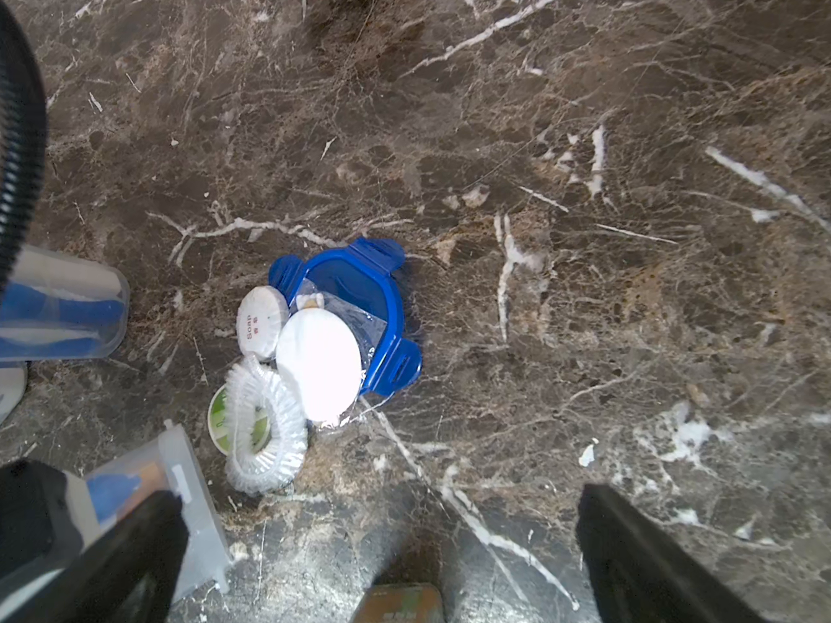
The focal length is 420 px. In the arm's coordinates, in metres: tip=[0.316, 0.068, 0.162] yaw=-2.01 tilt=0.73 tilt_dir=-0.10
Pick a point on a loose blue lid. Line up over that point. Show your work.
Loose blue lid: pixel (370, 285)
Spot straight below the gripper: (459, 429)
Offset right in the picture: about -0.046 m
Offset up in the picture: about 0.076 m
Picture right, in the arm's axes = (cos(yaw), sin(yaw)) = (cos(-2.01), sin(-2.01)) = (-0.425, -0.905)
Picture up, in the arm's axes = (-sin(yaw), cos(yaw)) = (0.905, -0.425)
Move = offset right * picture right + offset up * picture up = -0.046 * (-0.425, -0.905) + 0.076 * (0.905, -0.425) = (0.088, 0.009) m
Target = tip + move = (0.316, 0.068) + (0.088, 0.009) = (0.404, 0.077) m
Distance to move = sqrt(0.088^2 + 0.009^2) = 0.088 m
Lined up to begin with (within 0.02 m)? 0.088 >= 0.02, so no
